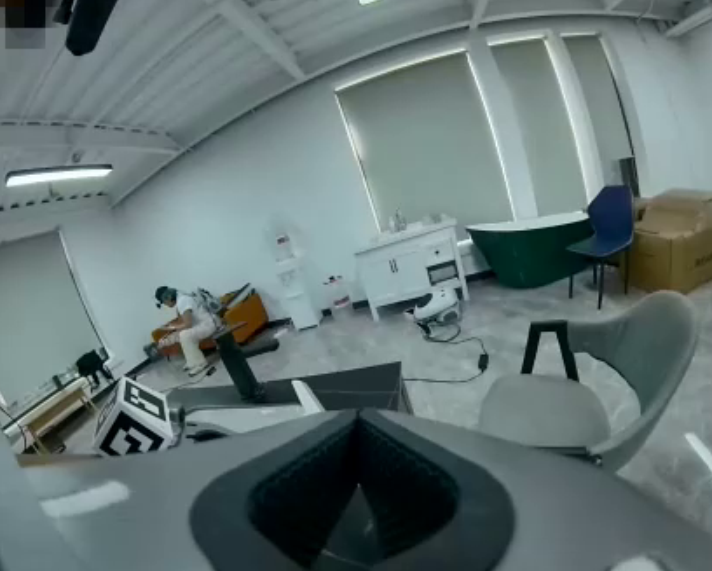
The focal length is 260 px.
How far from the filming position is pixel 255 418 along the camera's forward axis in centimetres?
57.8

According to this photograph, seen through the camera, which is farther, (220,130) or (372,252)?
(220,130)

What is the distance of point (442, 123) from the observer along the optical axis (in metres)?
2.606

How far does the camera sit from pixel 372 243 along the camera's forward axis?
2574mm

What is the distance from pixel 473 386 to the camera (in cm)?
145.0

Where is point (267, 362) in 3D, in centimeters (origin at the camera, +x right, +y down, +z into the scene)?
(-93.2, 81.6, 266.4)

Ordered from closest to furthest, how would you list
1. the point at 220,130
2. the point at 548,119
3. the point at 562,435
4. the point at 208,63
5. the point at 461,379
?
the point at 562,435 < the point at 461,379 < the point at 208,63 < the point at 548,119 < the point at 220,130

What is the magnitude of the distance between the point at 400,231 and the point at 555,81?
269.5cm

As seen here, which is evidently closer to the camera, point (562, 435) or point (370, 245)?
point (562, 435)

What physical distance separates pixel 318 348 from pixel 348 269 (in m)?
1.089

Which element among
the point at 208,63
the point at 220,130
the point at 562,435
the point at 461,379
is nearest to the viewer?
the point at 562,435

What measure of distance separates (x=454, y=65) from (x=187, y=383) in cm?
480.0

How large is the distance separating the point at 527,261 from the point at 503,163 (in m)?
1.233

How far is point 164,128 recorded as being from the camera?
2539 mm

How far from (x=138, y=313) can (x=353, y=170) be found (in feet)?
14.004

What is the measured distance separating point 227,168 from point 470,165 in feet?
9.954

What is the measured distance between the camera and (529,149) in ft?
8.243

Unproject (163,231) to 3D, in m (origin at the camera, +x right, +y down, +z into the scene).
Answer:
(-3.019, -0.830, 3.547)

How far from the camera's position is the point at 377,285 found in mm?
2696

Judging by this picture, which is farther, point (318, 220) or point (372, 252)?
point (318, 220)

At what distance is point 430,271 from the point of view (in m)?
2.561

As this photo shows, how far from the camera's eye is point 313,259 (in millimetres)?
3299

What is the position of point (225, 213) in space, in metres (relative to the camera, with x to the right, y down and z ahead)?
(-1.767, -0.965, 3.297)
